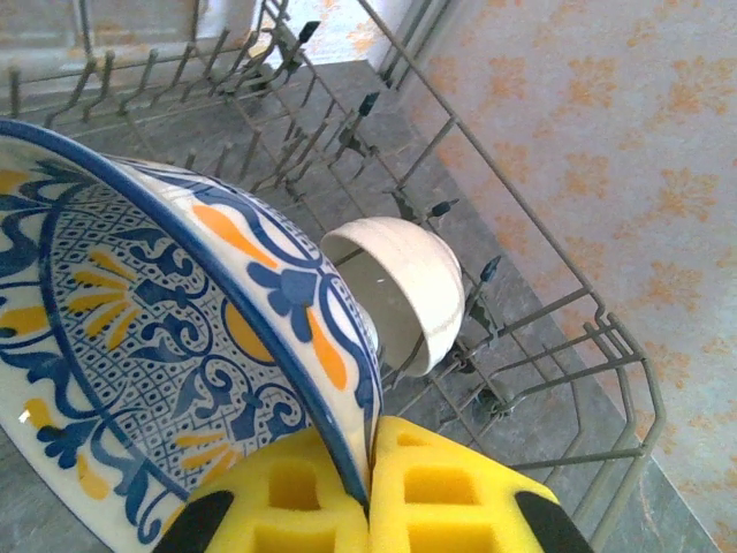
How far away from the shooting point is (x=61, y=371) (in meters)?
0.13

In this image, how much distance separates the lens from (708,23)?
0.37 meters

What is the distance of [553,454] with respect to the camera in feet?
1.37

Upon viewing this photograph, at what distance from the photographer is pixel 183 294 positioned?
5.17 inches

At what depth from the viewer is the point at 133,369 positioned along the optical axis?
0.14m

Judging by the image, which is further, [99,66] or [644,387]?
[644,387]

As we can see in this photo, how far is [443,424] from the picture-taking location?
0.38 metres

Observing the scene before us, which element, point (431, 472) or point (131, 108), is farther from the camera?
point (131, 108)

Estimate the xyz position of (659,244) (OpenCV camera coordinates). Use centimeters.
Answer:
(29.2, -2.8, 45.5)

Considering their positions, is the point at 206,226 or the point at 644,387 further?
the point at 644,387

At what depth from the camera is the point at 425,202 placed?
1.643ft

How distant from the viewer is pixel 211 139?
419 mm

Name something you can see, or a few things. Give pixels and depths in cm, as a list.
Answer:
- blue-and-yellow bowl (138, 334): 13.7 cm
- white bowl (420, 288): 26.3 cm

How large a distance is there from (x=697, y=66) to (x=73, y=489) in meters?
0.50

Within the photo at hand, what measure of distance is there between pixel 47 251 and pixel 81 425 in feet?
0.18

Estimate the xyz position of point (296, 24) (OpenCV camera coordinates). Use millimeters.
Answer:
(-80, -258, 465)

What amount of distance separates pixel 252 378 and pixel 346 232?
0.16 metres

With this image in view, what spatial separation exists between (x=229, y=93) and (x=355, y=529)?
0.47 m
